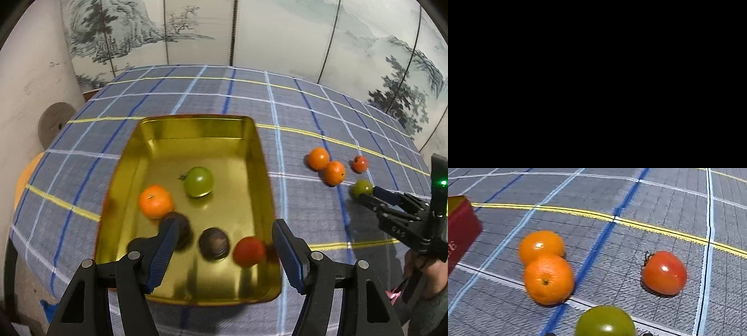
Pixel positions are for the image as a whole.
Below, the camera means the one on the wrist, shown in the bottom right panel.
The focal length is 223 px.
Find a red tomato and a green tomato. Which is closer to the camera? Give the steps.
Red tomato: pixel (665, 272), depth ≈ 15.4 cm
Green tomato: pixel (605, 333), depth ≈ 12.1 cm
Compare the depths: 12.1 < 15.4
Closer: green tomato
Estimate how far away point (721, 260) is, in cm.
18.9
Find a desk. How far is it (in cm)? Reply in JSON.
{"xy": [744, 239], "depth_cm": 20.6}
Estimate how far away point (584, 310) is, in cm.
16.7
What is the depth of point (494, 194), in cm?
31.1
